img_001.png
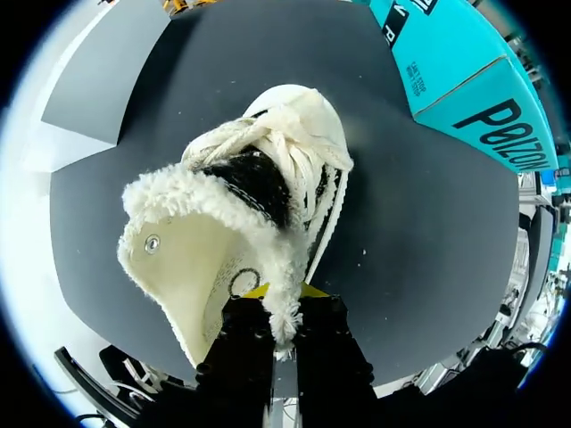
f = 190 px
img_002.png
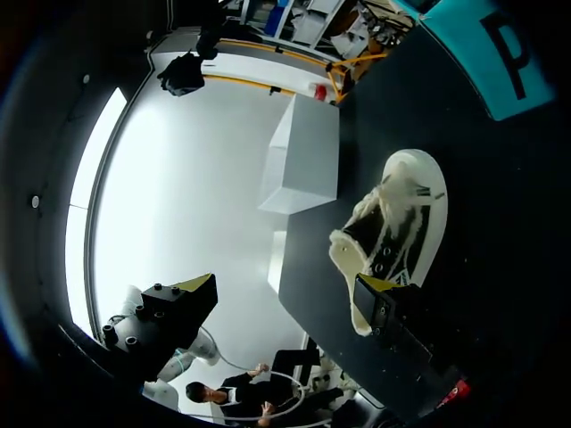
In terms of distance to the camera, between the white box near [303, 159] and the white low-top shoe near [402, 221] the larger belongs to the white box.
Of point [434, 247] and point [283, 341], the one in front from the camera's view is point [434, 247].
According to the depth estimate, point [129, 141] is 1378 millimeters from the camera.
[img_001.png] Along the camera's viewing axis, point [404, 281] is 170 millimeters out.
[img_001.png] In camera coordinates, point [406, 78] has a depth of 152 millimeters.
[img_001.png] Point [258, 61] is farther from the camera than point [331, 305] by 85 millimeters.
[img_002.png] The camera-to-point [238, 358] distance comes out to 1424 millimeters.
